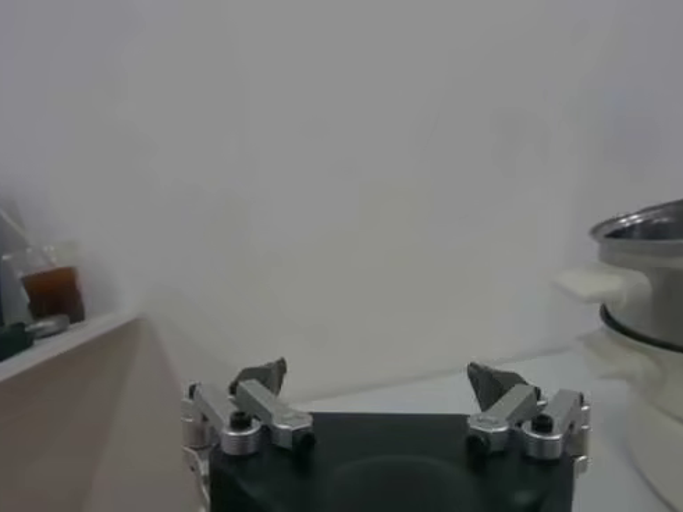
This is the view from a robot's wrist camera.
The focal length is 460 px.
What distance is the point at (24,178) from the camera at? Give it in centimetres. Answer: 77.1 centimetres.
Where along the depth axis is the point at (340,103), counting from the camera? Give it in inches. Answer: 27.1 inches.
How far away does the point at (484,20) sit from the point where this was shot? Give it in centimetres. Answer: 64.6 centimetres.
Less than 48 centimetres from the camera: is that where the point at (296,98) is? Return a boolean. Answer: False
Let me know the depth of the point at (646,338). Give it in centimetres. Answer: 31.7 centimetres.
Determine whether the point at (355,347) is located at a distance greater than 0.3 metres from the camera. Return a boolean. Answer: True
